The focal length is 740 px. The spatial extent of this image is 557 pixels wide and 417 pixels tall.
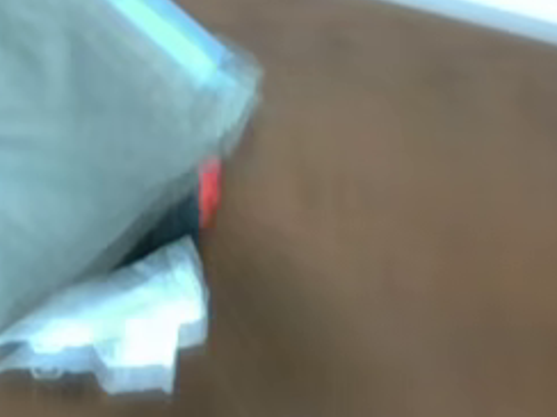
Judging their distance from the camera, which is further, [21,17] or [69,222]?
[21,17]

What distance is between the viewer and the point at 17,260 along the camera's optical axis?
379 mm

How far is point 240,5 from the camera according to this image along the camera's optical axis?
0.740 m

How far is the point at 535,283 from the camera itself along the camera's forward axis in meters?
0.612

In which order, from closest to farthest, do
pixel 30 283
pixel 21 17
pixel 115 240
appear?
pixel 30 283
pixel 115 240
pixel 21 17

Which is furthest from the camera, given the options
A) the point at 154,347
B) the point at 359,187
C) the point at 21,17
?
the point at 359,187

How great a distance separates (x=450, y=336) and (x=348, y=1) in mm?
382

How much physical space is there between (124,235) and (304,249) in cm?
19.8

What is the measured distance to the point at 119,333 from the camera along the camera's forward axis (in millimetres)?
472

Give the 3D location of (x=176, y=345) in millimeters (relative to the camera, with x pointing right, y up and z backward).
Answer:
(-68, -91, -501)

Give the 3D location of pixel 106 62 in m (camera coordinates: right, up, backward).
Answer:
(-0.111, 0.094, -0.477)

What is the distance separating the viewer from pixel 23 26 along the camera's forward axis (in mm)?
461

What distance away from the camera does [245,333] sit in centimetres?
54.1

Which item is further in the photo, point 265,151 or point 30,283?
point 265,151

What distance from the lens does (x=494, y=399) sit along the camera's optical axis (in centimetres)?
54.7

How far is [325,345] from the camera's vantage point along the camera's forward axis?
1.793 feet

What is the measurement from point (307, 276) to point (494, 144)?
24.5cm

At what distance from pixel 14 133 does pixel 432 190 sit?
367 mm

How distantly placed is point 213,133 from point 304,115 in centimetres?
21.2

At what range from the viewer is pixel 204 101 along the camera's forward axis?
1.608 feet

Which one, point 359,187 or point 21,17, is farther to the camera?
point 359,187

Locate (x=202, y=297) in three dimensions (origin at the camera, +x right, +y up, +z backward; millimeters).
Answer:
(-53, -62, -524)

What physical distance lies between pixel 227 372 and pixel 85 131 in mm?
196
